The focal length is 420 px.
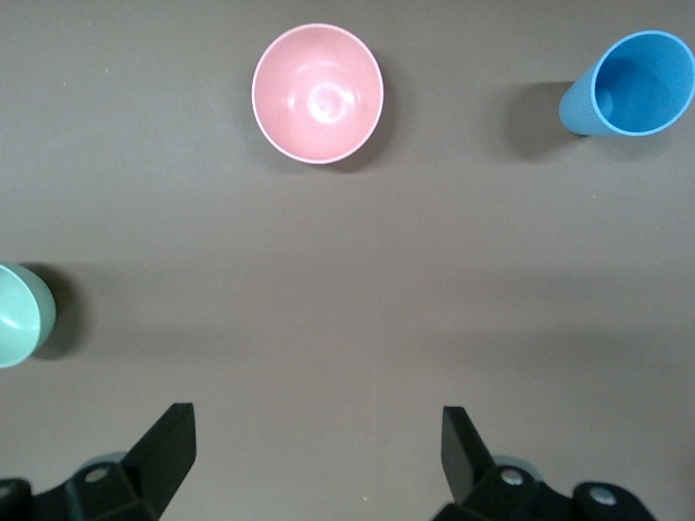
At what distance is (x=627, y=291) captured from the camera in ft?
1.580

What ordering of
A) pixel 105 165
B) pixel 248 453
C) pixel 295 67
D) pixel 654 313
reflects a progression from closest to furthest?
pixel 295 67, pixel 654 313, pixel 105 165, pixel 248 453

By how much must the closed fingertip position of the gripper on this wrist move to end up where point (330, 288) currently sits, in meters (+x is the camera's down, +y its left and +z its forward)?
(-0.028, 0.013, 0.351)

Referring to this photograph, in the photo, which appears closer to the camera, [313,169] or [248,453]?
[313,169]

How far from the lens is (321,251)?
508 mm

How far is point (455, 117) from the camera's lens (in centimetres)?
46.7

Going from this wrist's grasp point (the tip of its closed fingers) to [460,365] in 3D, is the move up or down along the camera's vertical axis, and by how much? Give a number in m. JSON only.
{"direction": "down", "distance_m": 0.067}

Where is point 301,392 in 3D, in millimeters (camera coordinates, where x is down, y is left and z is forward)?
(168, 63, 543)

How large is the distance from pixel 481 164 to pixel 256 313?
0.323 meters

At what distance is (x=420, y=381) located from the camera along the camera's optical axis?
1.722ft

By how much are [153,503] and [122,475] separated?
0.016 m

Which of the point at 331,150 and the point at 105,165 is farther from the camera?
the point at 105,165

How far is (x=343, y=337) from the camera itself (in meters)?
0.524

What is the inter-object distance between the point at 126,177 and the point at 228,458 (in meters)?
0.393

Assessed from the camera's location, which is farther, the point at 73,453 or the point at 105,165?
the point at 73,453

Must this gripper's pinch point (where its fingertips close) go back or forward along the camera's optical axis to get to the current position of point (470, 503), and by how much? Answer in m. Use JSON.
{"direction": "back", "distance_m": 0.071}

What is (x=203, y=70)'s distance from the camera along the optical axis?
1.586 feet

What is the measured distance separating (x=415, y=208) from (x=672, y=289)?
308 millimetres

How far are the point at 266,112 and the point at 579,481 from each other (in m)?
0.586

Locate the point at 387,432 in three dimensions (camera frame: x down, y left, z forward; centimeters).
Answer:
(22.0, -4.8, 54.2)

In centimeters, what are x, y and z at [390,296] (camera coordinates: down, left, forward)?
(4.2, -4.9, 51.0)

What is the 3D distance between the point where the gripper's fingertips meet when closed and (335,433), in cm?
41.9

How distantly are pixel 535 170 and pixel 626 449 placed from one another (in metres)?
0.363

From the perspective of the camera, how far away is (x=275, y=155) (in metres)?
0.493

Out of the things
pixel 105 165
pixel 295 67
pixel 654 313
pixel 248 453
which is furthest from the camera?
pixel 248 453

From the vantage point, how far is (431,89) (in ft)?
1.521

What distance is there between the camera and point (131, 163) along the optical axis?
1.678ft
